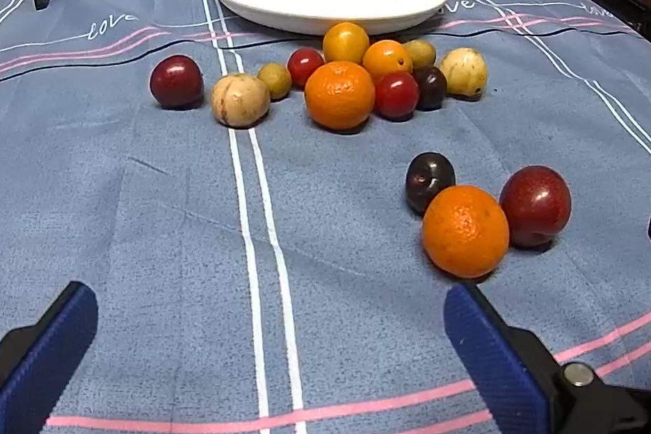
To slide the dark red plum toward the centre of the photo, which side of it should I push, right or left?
Left.
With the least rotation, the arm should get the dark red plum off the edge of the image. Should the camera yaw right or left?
Right.
